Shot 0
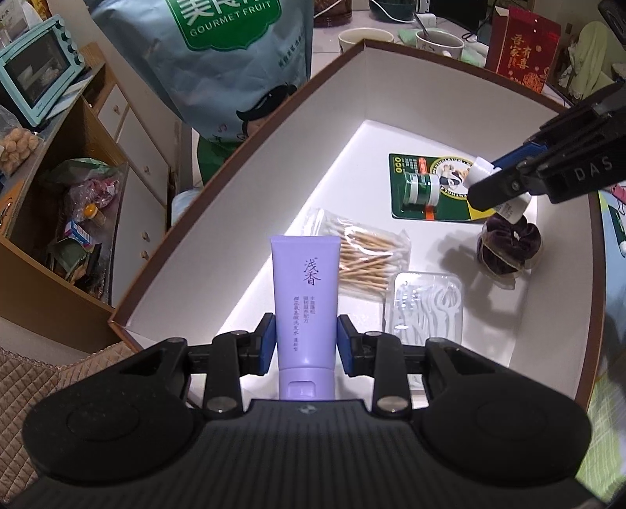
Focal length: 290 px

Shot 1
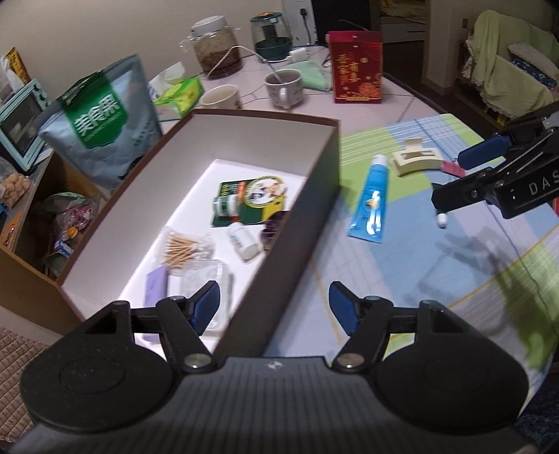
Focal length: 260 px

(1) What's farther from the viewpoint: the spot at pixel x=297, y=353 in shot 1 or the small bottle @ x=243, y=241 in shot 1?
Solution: small bottle @ x=243, y=241 in shot 1
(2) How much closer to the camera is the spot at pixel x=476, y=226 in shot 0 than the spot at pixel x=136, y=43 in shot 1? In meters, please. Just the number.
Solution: 0.604
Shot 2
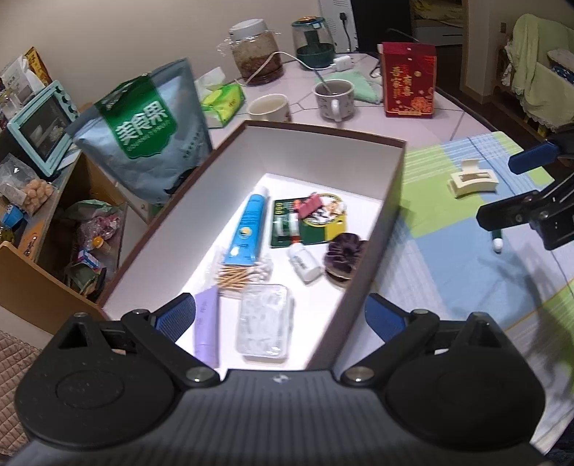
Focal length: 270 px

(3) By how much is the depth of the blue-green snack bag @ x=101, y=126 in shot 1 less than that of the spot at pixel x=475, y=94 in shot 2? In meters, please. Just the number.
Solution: 1.321
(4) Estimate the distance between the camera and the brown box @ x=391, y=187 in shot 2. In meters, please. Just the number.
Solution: 0.262
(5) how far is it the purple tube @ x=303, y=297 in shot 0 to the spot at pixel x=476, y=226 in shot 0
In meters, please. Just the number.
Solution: 0.210
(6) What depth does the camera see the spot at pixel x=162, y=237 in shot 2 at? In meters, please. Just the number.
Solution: 0.327
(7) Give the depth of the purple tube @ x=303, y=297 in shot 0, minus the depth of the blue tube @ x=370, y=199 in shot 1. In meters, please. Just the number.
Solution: -0.195
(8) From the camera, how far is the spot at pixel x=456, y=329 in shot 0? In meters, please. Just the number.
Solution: 0.188
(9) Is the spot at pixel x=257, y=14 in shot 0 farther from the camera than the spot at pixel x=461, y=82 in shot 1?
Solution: no
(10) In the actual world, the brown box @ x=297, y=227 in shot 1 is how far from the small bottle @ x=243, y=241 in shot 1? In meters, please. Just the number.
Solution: 0.102
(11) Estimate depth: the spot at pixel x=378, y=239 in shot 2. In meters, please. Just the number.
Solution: 0.271
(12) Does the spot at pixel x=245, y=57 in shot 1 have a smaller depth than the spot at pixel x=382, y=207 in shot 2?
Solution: no
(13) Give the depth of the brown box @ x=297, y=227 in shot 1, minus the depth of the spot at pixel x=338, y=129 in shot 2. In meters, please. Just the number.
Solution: -0.074
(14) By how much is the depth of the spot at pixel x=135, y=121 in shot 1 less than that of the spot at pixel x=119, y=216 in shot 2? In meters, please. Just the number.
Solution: 0.699
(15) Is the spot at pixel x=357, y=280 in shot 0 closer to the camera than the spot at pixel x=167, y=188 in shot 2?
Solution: yes
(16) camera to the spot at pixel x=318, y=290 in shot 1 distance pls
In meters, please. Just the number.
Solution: 0.303
